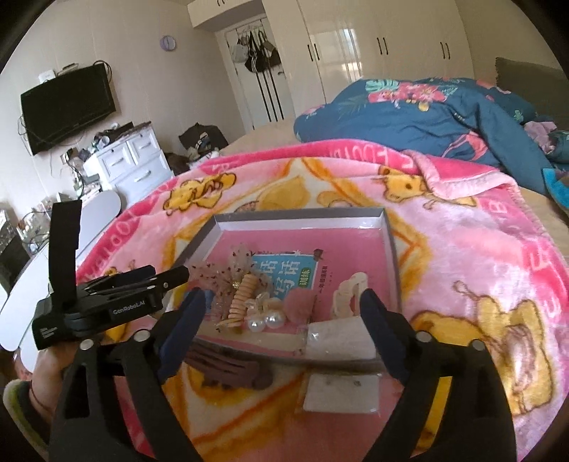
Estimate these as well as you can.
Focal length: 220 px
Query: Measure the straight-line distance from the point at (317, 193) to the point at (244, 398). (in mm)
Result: 390 millimetres.
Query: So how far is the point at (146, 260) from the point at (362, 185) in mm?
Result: 472 millimetres.
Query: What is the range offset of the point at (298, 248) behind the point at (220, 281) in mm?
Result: 62 millimetres.
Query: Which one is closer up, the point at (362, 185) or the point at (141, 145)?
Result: The point at (362, 185).
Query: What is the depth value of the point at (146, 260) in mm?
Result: 392 millimetres.
